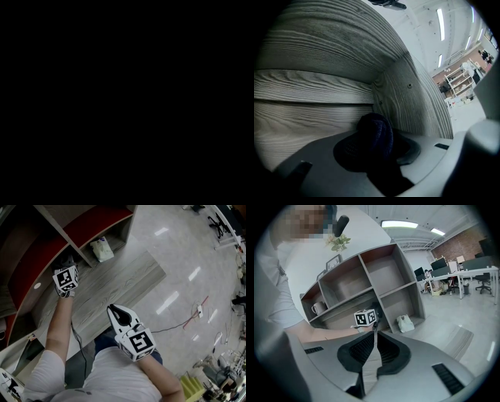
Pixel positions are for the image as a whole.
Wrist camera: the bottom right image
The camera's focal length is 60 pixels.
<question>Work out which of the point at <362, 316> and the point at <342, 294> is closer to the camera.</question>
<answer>The point at <362, 316>.</answer>
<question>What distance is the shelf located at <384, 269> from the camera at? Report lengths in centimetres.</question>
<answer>40.9 cm.</answer>
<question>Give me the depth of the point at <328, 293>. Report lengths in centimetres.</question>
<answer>33.8 cm.</answer>
